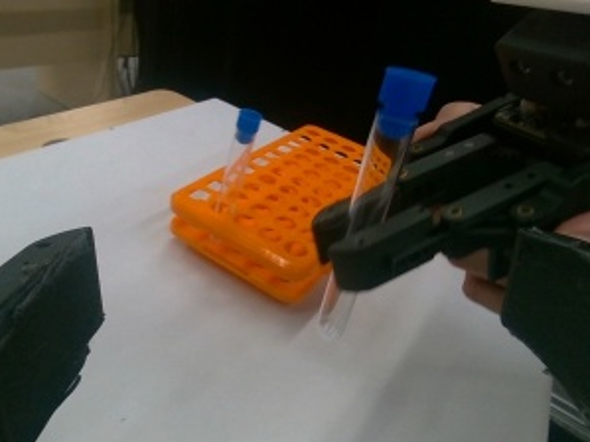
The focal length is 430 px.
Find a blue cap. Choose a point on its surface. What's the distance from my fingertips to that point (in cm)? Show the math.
Where the fingertips would meet: at (294, 244), depth ≈ 11.2 cm
Blue cap: at (409, 83), depth ≈ 13.4 cm
Ahead = object depth - fingertip depth = 13.4 - 11.2 = 2.2 cm
Right of the fingertips ≈ 3.8 cm
Down from the fingertips ≈ -5.0 cm
Straight-line distance = √(ahead² + right² + down²) = √(2.2² + 3.8² + (-5.0)²) = 6.7 cm
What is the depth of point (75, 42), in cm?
162.4
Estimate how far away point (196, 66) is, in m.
1.421
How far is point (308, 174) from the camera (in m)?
0.404
